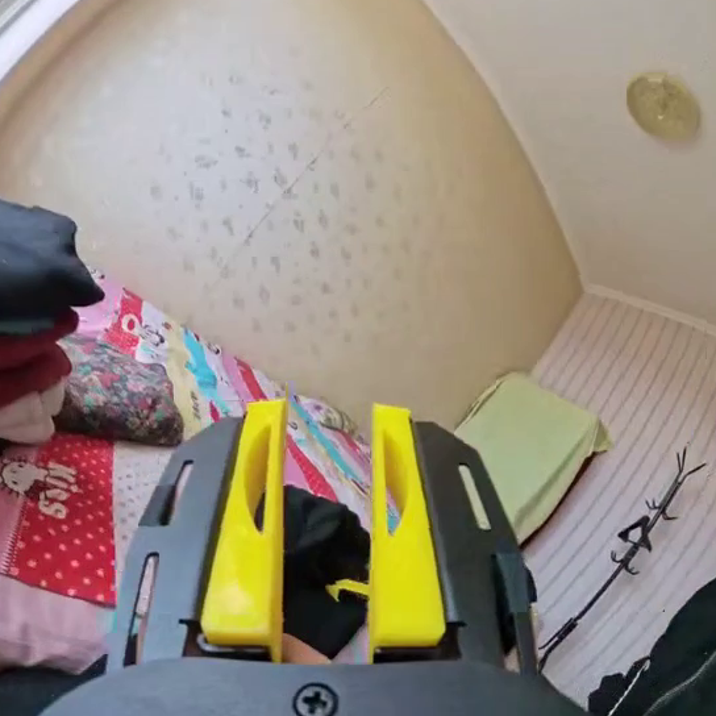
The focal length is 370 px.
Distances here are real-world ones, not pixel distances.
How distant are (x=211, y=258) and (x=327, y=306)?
0.795 m

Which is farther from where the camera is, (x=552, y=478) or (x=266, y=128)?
(x=552, y=478)

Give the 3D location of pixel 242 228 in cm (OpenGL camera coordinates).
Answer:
(-64.3, 75.5, -202.8)

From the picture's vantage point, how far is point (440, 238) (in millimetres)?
2684

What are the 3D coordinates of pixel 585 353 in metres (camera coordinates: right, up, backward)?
(2.276, 0.115, -3.385)

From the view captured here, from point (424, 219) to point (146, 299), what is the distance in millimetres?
1882

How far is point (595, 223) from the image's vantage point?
2909 millimetres

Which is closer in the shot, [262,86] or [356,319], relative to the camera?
[262,86]

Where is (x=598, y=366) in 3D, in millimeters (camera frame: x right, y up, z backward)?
(2349, -7, -3246)

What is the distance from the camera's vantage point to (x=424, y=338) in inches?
113.95

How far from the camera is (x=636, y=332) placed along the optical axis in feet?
10.476

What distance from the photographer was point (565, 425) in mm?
2715

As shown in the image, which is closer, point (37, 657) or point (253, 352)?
point (37, 657)

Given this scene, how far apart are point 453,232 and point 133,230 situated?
2.144 meters

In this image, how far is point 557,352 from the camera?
11.632ft

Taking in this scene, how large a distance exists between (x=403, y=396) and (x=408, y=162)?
1726 millimetres

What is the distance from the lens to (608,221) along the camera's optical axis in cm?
277.6

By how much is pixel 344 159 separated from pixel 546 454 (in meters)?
2.517

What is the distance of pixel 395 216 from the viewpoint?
2459 mm

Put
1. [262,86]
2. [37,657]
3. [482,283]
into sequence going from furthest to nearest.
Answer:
[482,283] > [262,86] > [37,657]

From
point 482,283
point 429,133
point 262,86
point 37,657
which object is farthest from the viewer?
point 482,283

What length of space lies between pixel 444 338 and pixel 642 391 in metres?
1.991

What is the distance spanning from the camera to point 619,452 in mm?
2750
